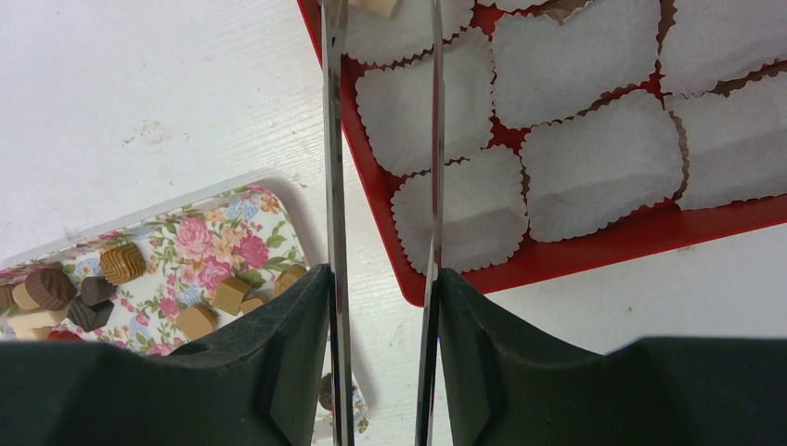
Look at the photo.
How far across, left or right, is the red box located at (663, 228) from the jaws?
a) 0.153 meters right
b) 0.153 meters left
a)
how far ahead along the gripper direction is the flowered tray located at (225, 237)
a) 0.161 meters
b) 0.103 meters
b)
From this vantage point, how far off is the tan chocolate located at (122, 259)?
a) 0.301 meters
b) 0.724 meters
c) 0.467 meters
a)
